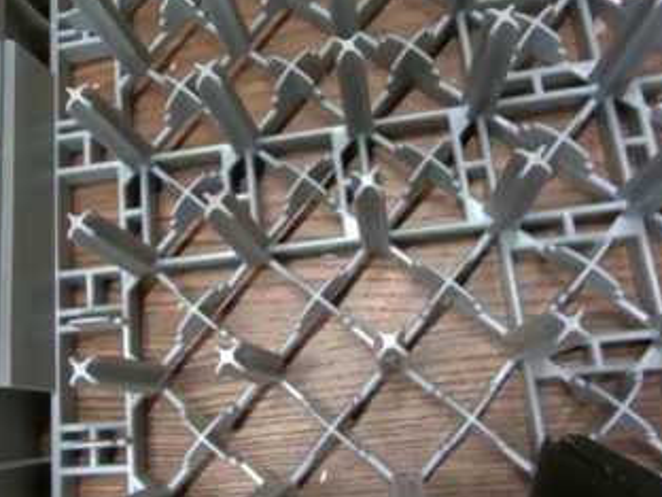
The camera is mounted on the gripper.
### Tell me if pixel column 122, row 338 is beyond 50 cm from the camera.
no

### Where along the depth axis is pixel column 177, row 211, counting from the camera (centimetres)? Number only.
30.7

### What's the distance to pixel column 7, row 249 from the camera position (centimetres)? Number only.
27.7

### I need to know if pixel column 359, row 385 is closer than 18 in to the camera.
yes

